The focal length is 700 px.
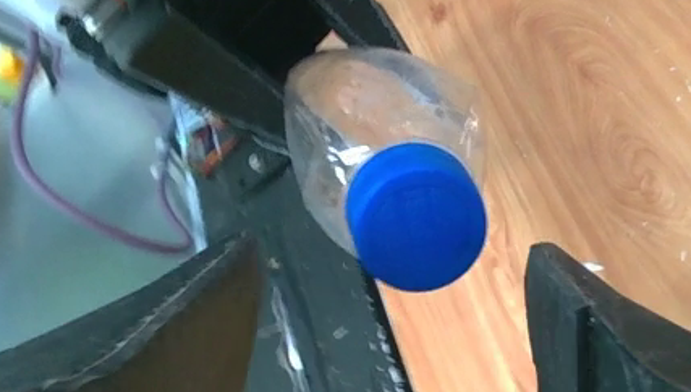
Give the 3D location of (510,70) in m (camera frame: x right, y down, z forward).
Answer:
(0.101, -0.076, 0.411)

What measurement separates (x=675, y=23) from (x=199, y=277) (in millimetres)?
320

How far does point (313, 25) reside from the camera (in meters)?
0.252

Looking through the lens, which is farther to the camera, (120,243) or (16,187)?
(16,187)

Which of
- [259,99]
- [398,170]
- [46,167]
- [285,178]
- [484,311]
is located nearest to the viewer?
[398,170]

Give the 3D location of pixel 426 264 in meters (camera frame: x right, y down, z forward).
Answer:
(0.017, 0.014, 0.143)

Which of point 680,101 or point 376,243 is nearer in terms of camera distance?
point 376,243

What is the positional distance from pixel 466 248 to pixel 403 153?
0.079 feet

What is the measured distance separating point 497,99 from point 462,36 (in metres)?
0.060

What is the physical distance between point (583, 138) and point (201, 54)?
0.769 feet

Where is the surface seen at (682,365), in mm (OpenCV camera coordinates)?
(38, 19, 75)

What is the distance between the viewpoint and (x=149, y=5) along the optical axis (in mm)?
193

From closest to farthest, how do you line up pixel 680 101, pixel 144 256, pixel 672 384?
pixel 672 384 < pixel 680 101 < pixel 144 256

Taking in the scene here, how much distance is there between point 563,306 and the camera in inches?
4.15

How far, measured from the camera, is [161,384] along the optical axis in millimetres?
101

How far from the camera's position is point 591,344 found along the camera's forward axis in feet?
0.291

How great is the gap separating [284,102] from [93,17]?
6.0 centimetres

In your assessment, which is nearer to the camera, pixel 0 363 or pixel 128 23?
pixel 0 363

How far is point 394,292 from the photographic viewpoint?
0.415m

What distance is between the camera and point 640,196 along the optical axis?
1.092ft

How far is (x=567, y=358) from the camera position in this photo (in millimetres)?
104

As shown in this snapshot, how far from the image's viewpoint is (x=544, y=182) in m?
0.371

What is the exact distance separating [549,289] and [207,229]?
45.3cm
